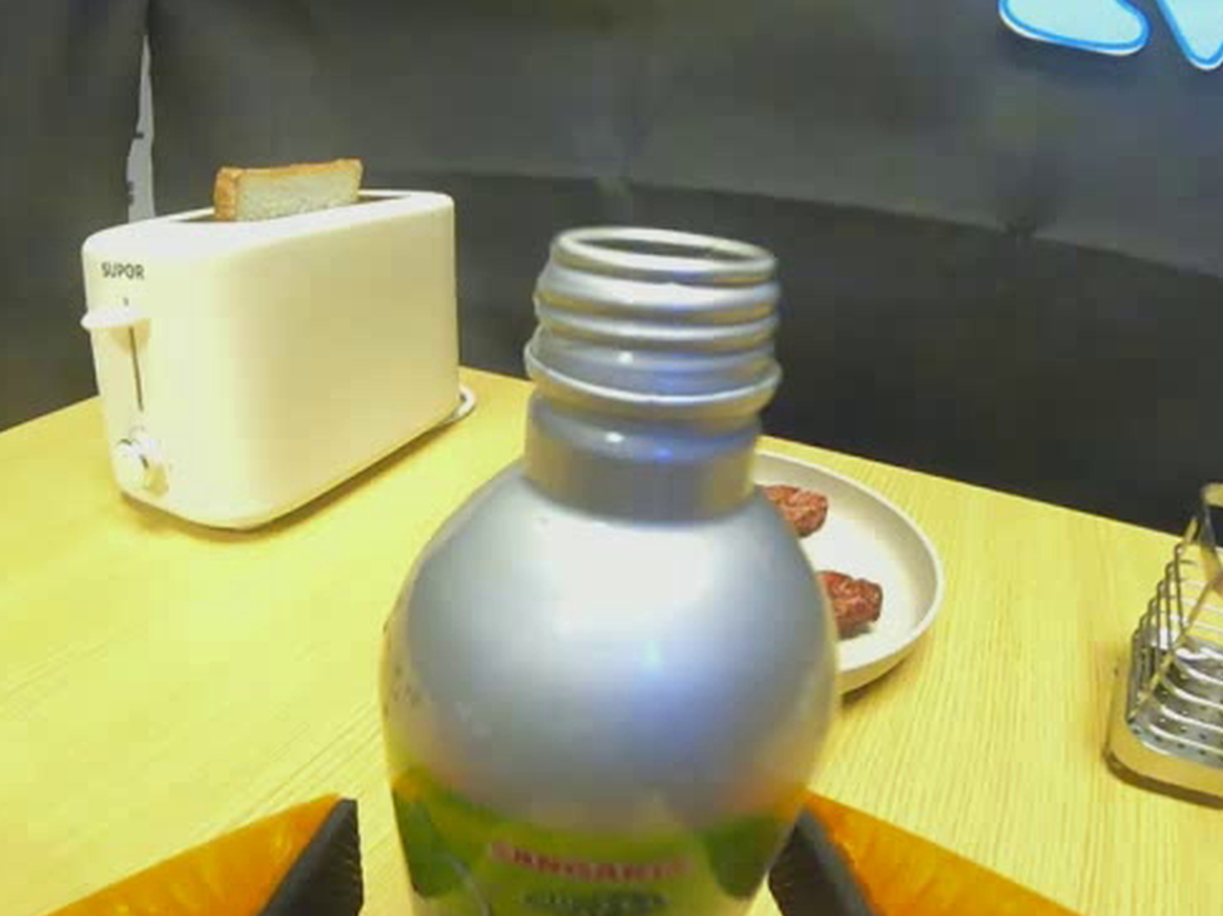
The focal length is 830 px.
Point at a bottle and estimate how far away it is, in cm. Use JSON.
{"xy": [614, 619], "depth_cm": 8.7}
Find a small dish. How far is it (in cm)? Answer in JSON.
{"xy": [871, 543], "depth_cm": 35.3}
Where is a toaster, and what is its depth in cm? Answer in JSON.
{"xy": [278, 324], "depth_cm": 37.5}
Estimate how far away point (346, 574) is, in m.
0.359
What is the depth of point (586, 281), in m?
0.082
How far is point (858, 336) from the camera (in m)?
0.557
